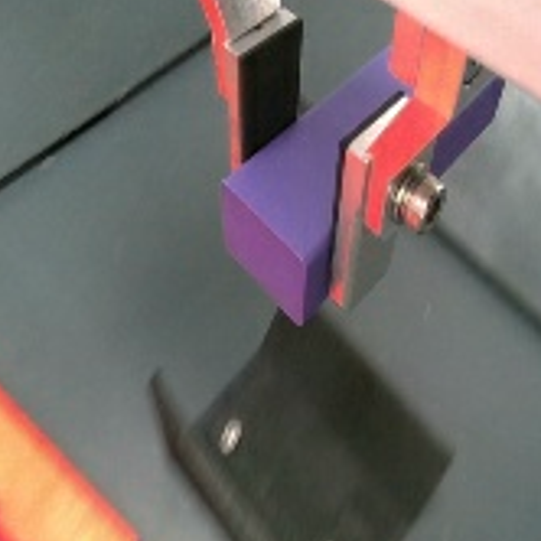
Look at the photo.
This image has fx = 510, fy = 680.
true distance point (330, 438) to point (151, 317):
0.132 metres
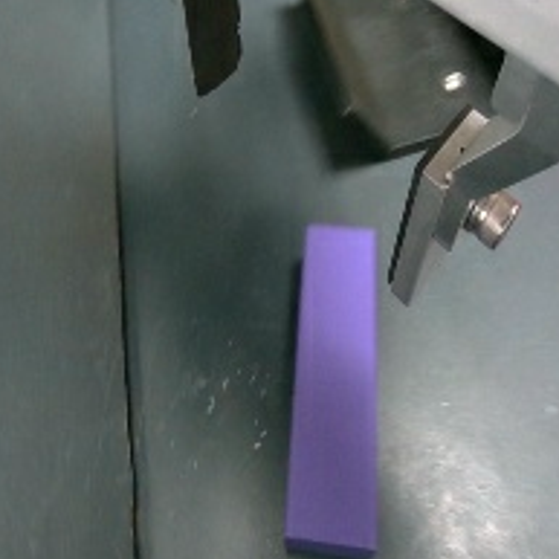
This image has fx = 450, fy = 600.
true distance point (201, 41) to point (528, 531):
0.184 metres
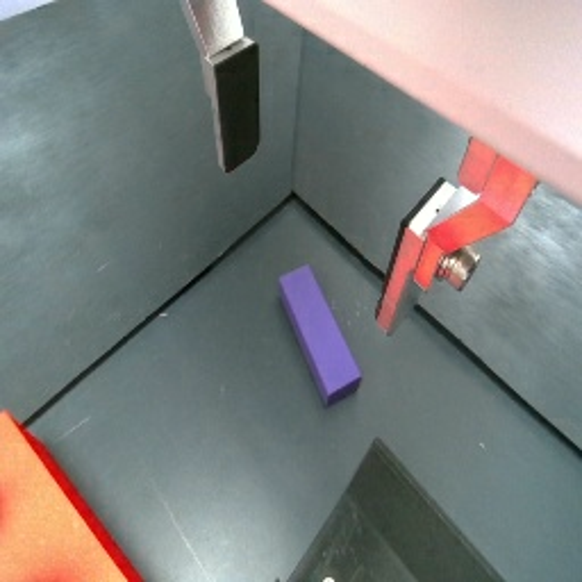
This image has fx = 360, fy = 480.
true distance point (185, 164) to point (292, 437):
0.217 metres
